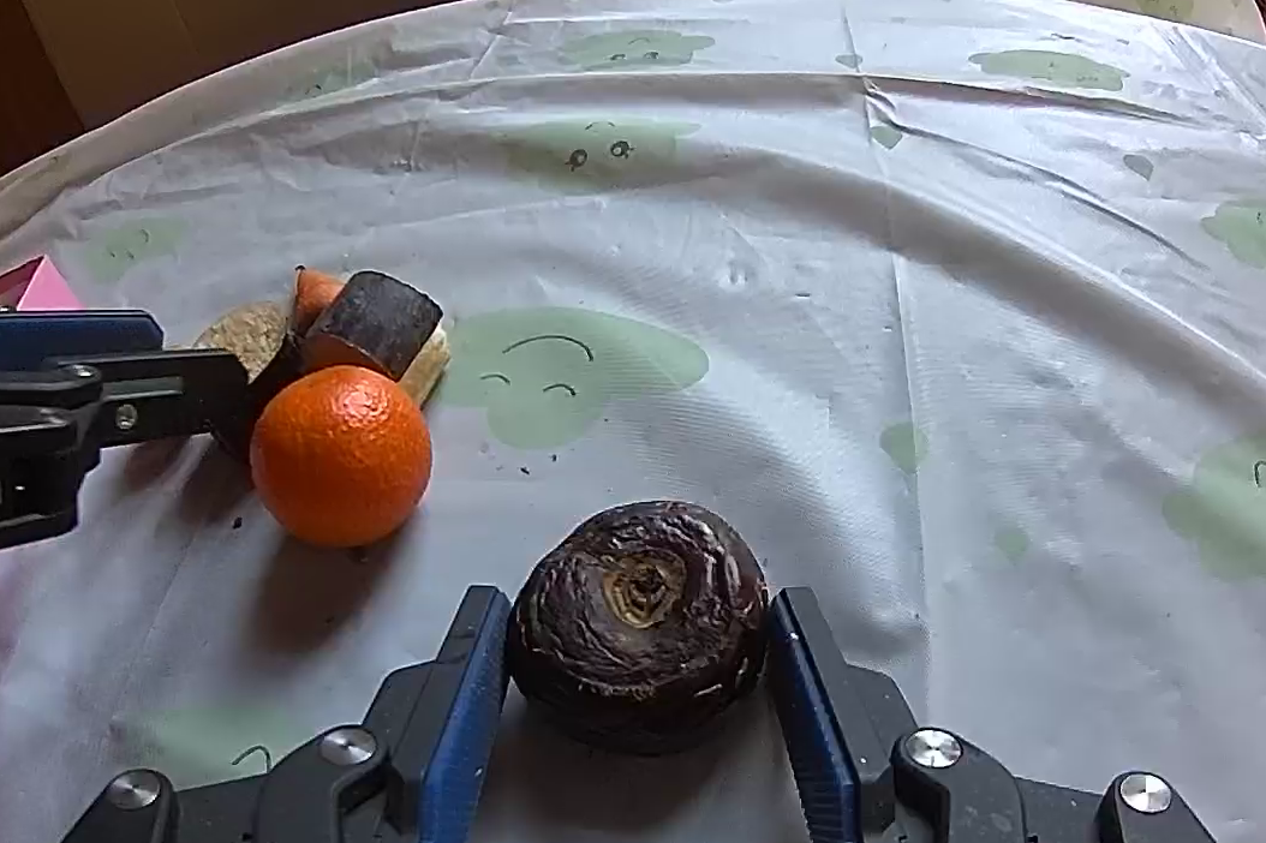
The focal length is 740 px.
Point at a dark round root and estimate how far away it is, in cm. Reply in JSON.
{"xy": [639, 632], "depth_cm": 10.9}
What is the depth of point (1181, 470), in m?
0.131
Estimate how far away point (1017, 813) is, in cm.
6.3
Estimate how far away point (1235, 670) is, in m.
0.100
